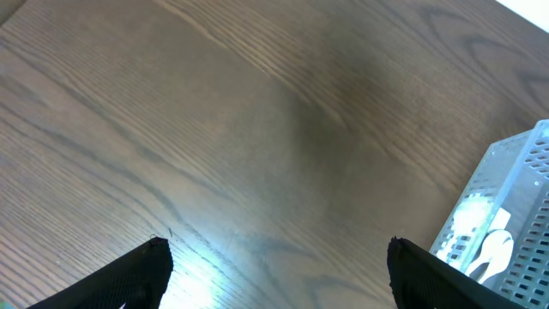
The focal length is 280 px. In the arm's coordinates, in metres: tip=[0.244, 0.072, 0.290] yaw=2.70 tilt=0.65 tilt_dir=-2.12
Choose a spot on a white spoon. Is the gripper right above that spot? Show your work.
White spoon: pixel (498, 264)
Spot straight below the gripper: (256, 218)
Error right in the image ≈ 0.339 m
Error up in the image ≈ -0.060 m
Image right, in the arm's axes = (cos(yaw), sin(yaw)) = (cos(2.70), sin(2.70)) = (-0.904, 0.427)
Image up, in the arm's axes = (-sin(yaw), cos(yaw)) = (-0.427, -0.904)
Move = error right × image right + error up × image up = 0.339 × (-0.904, 0.427) + (-0.060) × (-0.427, -0.904) = (-0.281, 0.199) m
Goal = tip + move = (0.244, 0.072) + (-0.281, 0.199) = (-0.037, 0.271) m
Distance to move = √((-0.281)² + 0.199²) = 0.344 m
Lined up (within 0.02 m)? 0.344 ≥ 0.02, so no
